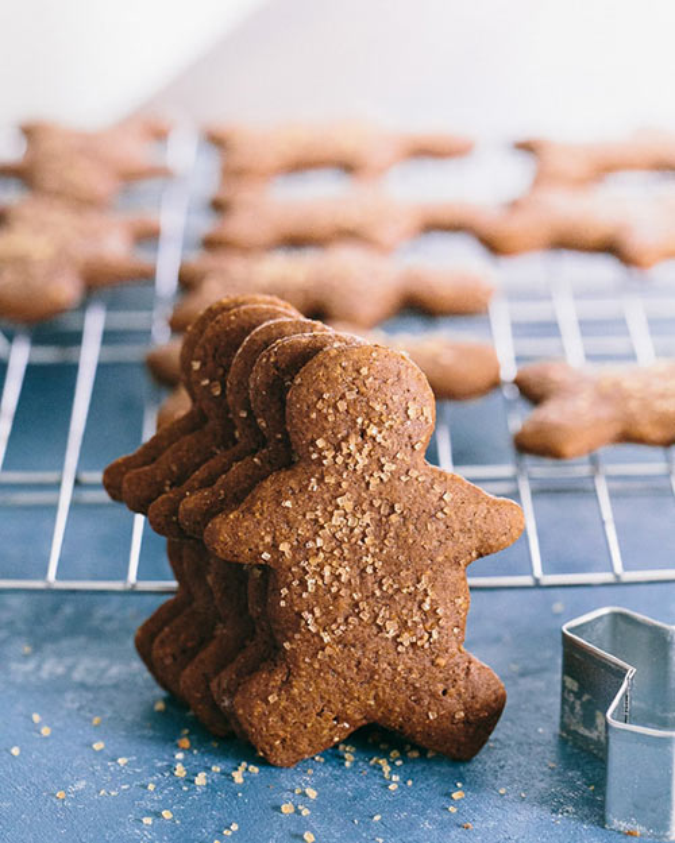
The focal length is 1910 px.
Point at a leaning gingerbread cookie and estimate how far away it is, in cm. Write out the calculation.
Pixel: (366, 568)
Edges: (358, 350), (370, 722)
Size in the image = √((370 - 358)² + (722 - 350)²) = 372 px
Physical size ≈ 7.4 cm
Distance = focal length × physical size / size in the image = 1910 × 7.4 / 372 = 38.0 cm
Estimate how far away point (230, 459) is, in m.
0.391
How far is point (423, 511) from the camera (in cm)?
37.8
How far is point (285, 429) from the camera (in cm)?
37.8
